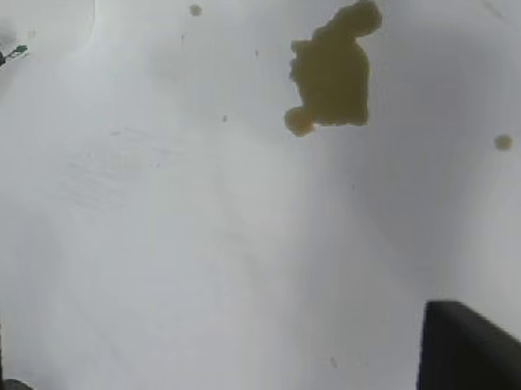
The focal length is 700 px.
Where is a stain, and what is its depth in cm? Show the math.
Position in the image: (331, 65)
Endpoints: (328, 124), (338, 12)
Apparent span = sqrt((338 - 328)**2 + (124 - 12)**2) = 112 px
Actual span ~ 5.5 cm
Depth = focal length * actual span / apparent span = 700 * 5.5 / 112 = 34.4 cm
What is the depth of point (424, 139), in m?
0.321
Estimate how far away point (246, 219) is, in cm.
38.9
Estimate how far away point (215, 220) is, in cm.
40.3
